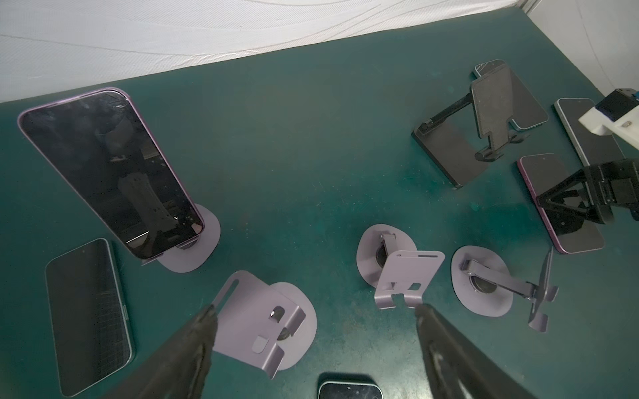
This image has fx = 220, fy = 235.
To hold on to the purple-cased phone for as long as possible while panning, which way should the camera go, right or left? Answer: Left
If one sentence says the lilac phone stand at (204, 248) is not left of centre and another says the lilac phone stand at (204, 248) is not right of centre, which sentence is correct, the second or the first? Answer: The second
